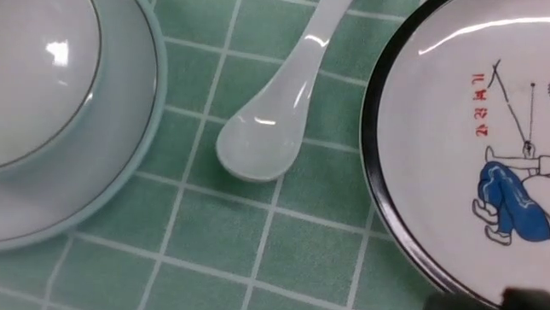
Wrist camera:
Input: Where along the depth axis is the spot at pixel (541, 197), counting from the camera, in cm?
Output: 39 centimeters.
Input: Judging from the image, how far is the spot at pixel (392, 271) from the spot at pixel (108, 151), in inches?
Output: 6 inches.
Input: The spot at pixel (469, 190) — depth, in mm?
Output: 391 millimeters.
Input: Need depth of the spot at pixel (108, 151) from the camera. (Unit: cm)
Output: 39 centimeters.
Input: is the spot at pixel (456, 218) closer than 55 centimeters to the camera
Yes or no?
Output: Yes.
